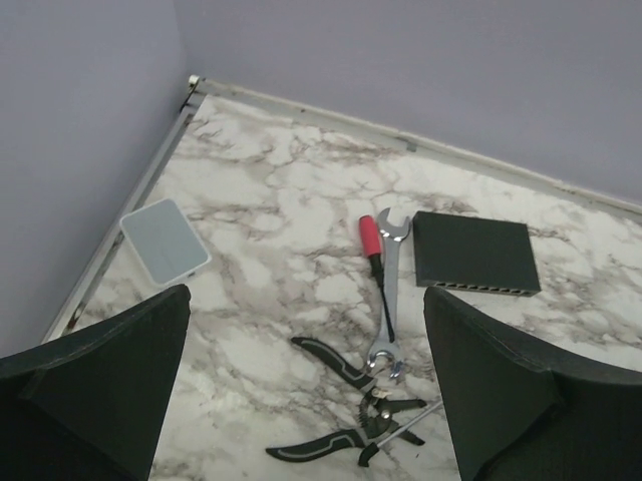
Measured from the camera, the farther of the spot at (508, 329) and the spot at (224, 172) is the spot at (224, 172).
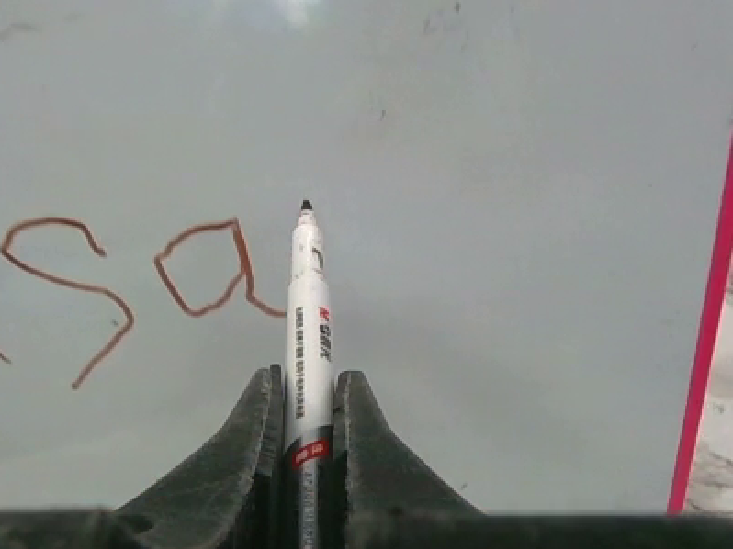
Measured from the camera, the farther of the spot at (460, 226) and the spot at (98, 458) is the spot at (98, 458).
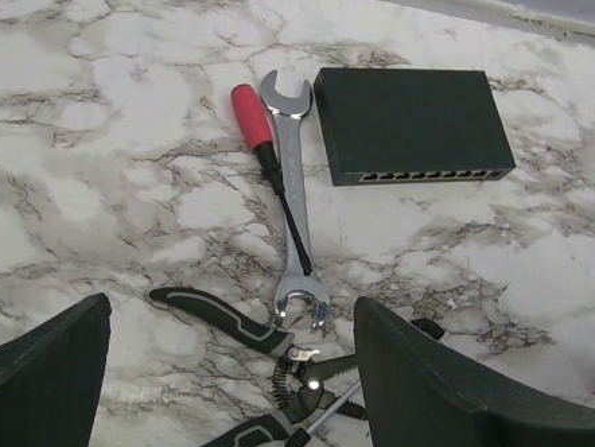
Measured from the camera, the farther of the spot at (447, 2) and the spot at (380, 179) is the spot at (447, 2).
